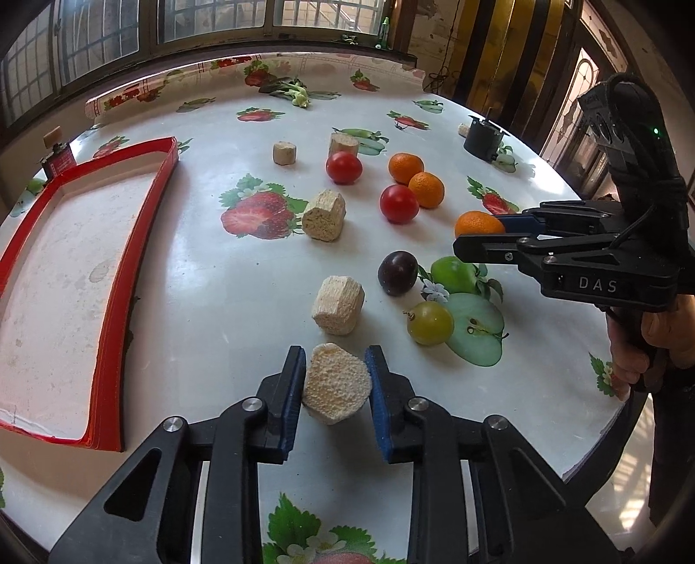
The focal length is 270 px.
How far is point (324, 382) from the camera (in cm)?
9.6
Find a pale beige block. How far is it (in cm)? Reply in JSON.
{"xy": [336, 384], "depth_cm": 9.5}
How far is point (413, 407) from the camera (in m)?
0.077
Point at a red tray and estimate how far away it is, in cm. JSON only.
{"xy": [130, 278], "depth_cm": 13.4}
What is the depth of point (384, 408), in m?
0.080
